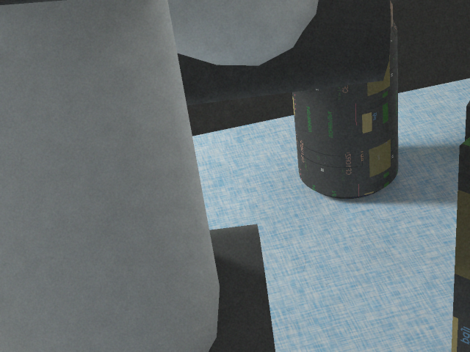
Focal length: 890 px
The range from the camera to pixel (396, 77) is 644 millimetres.
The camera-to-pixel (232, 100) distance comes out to 1084 millimetres.
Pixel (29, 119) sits 170 millimetres from the camera.
